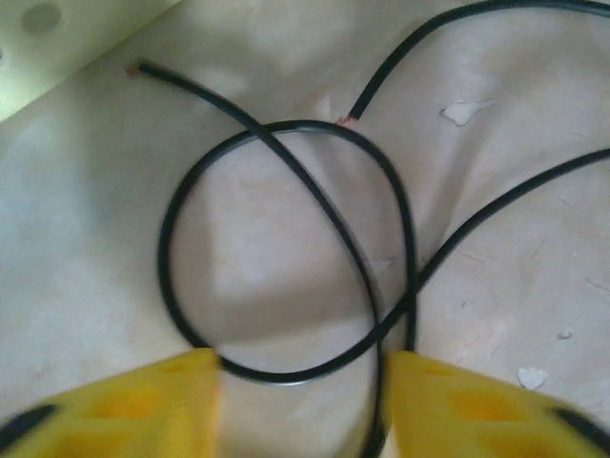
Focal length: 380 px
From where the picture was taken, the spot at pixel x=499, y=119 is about 10.9 centimeters away.
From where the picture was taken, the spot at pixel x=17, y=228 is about 9.6 centimeters away.
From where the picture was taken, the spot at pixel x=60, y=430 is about 5.8 centimeters away.
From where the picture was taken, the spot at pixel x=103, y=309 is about 9.6 centimeters away.
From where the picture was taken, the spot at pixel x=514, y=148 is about 10.9 centimeters away.
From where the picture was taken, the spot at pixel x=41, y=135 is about 9.8 centimeters away.
